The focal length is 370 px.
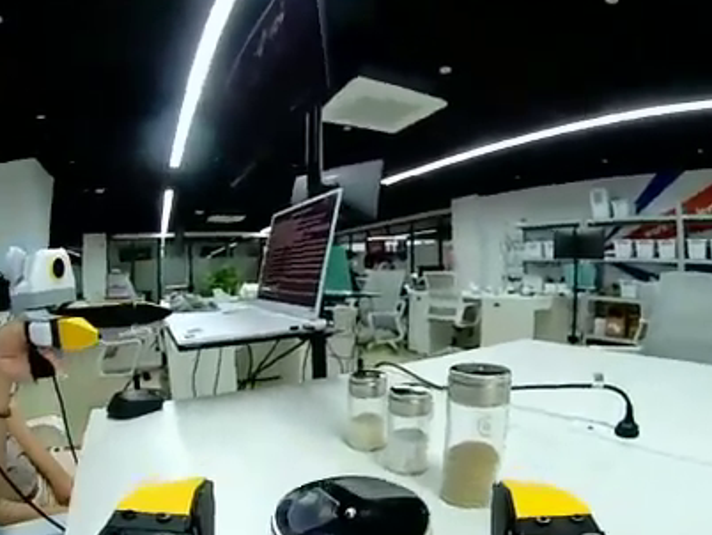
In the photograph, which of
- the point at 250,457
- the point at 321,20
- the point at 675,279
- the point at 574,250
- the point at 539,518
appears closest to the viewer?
the point at 539,518

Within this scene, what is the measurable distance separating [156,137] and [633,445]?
4605mm

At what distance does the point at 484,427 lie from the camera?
0.27 metres

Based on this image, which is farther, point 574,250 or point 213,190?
point 213,190

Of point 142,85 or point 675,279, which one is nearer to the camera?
point 675,279

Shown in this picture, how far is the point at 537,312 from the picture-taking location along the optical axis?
3.55 m

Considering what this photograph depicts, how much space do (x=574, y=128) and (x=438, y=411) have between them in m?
3.73

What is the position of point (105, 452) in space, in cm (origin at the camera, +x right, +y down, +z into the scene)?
(-31.4, 21.8, 34.4)

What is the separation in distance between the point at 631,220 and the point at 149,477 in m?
5.49

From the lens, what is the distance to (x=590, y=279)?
129.18 inches

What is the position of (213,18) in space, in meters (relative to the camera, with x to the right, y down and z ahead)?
(-0.848, -1.556, 1.796)

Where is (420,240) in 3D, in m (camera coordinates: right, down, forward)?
(0.999, -0.437, 5.754)

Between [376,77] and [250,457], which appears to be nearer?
[250,457]

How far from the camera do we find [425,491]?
305 mm

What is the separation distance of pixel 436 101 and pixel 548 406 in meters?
3.16

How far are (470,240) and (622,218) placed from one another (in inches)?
92.84

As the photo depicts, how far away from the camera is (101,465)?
312mm

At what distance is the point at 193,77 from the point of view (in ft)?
8.00

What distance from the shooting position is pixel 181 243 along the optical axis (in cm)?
493.6

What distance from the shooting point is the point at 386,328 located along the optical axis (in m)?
2.93

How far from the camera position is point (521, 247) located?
5.06m

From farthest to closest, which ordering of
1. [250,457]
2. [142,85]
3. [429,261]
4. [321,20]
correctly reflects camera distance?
[429,261] > [142,85] > [321,20] > [250,457]

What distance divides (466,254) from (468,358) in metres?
4.86
